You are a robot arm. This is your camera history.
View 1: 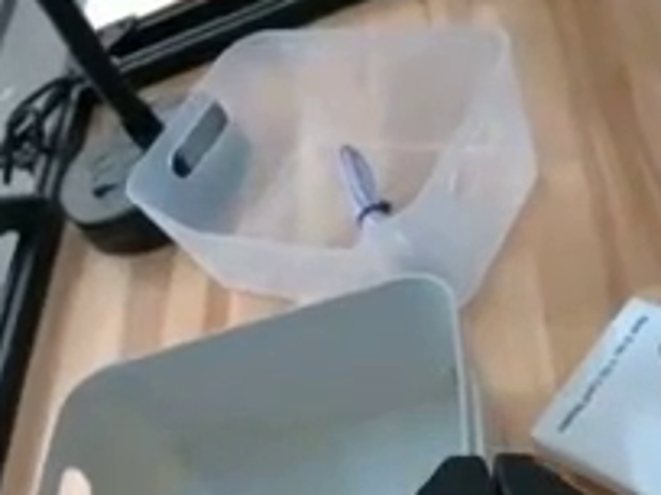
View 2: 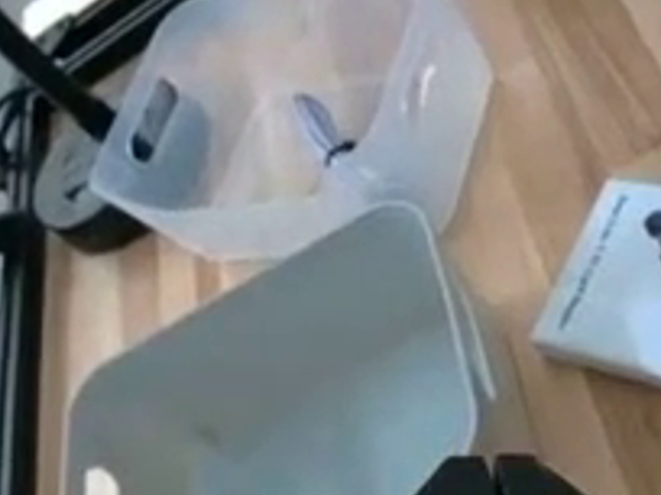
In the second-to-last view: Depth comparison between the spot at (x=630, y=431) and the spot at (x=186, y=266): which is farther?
The spot at (x=186, y=266)
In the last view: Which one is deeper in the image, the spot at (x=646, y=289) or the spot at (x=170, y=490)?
The spot at (x=170, y=490)
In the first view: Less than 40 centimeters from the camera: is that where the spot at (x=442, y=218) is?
No
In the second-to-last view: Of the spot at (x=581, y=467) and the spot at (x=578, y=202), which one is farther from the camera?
The spot at (x=578, y=202)
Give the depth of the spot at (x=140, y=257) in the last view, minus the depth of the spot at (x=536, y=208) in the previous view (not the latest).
11.2 centimeters
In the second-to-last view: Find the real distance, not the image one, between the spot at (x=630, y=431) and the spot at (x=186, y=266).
32.1 centimeters
